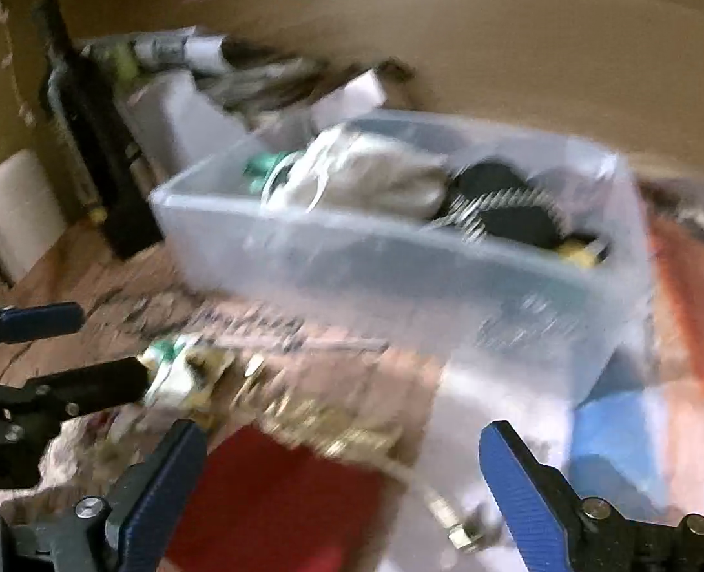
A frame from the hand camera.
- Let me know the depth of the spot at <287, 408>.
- approximately 0.163 m
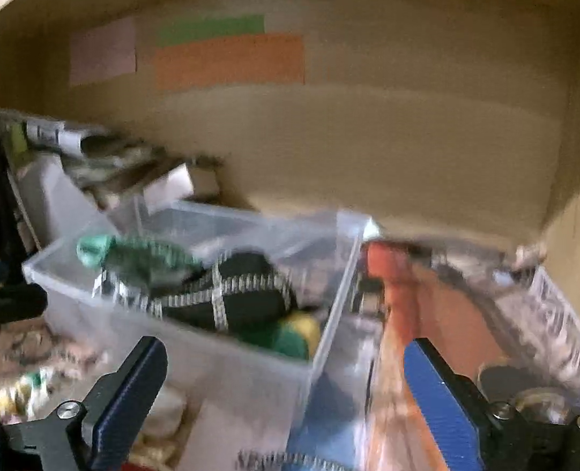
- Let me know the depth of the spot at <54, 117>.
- approximately 0.449 m
